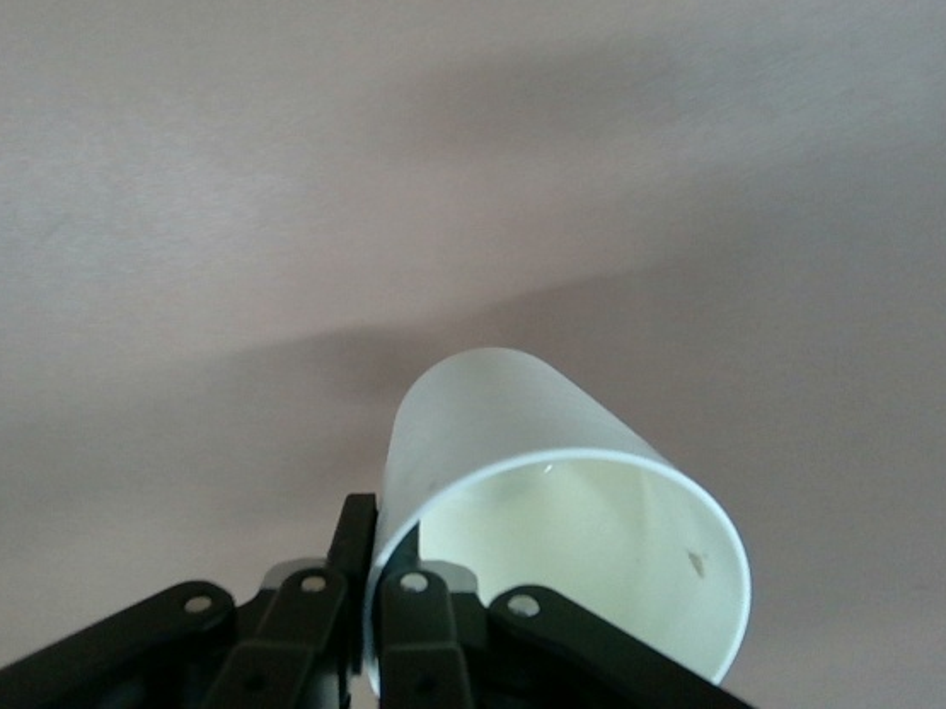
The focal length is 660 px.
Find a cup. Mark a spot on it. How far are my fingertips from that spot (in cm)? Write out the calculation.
Where the fingertips would meet: pixel (379, 557), depth ~ 16.4 cm
Cup: pixel (524, 483), depth ~ 21.4 cm
Forward = object depth - fingertip depth = 21.4 - 16.4 = 5.0 cm
Right of the fingertips ~ 4.4 cm
Down from the fingertips ~ -0.5 cm
Total distance = sqrt(forward**2 + right**2 + down**2) = sqrt(5.0**2 + 4.4**2 + (-0.5)**2) = 6.7 cm
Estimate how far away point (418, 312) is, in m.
0.26
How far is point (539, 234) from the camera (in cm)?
25.4
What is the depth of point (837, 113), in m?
0.25
